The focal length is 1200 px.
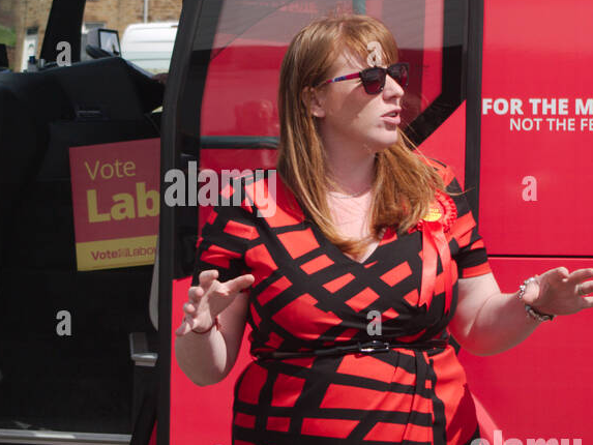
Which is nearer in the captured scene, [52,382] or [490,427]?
[490,427]

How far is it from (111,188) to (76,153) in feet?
0.60

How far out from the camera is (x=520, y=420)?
144 inches

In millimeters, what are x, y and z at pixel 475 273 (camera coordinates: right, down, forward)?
(365, 105, 2488)

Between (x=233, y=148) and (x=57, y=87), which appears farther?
(x=57, y=87)

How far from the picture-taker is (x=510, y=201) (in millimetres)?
3627

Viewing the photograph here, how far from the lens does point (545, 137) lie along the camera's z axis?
3.62 metres

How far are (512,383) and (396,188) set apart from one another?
1450mm

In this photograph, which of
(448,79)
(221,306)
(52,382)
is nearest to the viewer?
(221,306)

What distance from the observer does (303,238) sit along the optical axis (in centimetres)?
231

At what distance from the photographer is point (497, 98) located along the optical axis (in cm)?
362

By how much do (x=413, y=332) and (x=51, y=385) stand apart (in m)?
2.50

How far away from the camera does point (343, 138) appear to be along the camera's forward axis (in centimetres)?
239

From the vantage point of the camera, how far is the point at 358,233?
2.37 m

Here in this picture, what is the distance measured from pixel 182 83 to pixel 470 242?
143 cm

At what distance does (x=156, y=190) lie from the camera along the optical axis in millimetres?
4447

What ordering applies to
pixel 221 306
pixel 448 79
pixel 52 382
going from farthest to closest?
pixel 52 382 > pixel 448 79 > pixel 221 306

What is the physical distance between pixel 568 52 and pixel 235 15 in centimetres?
99

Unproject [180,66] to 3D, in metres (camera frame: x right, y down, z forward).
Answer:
(-0.35, -0.47, 3.62)

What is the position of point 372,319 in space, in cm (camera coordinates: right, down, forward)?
(14, 18, 229)

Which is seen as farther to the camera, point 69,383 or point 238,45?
point 69,383

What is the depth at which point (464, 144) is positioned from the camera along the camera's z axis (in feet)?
11.9

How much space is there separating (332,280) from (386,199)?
0.69 feet
